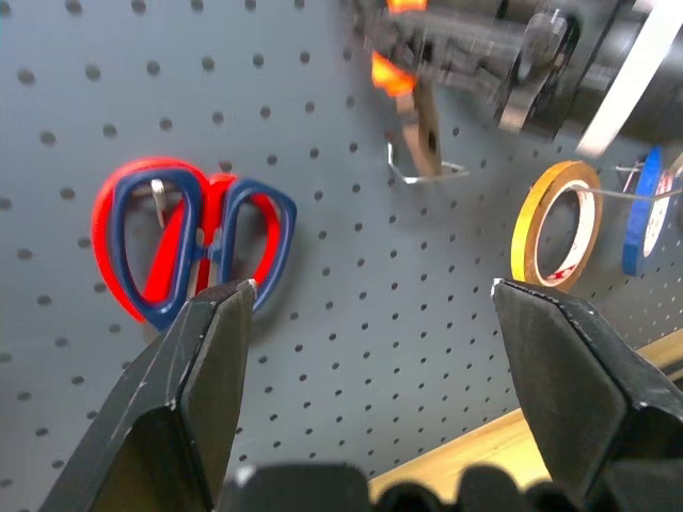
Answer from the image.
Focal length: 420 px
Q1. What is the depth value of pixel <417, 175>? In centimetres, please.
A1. 26.1 centimetres

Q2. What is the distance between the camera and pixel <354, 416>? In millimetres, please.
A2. 319 millimetres

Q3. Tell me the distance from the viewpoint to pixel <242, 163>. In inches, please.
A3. 8.5 inches

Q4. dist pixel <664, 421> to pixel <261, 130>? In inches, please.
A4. 7.8 inches

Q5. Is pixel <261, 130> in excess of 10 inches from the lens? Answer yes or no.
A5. no

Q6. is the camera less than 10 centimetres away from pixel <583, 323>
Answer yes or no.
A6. yes

